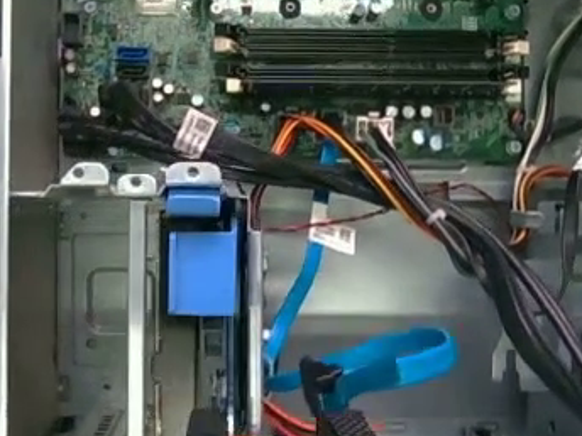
Prompt: Estimate the camera's range to pixel (63, 416). (in inches)
Response: 14.2

Prompt: How far from the camera would you say pixel (444, 217) is (inches)?
Response: 12.1

Prompt: Pixel (432, 203) is how far from the camera (inches)?
Response: 12.1

Prompt: Which is closer to the camera if you compare pixel (418, 98) and pixel (538, 372)?
Response: pixel (538, 372)

Prompt: For the log: distance between pixel (418, 98) and pixel (432, 90) (inches)?
Response: 0.3

Prompt: What distance is pixel (432, 90) from the camera at (inches)?
Response: 13.8

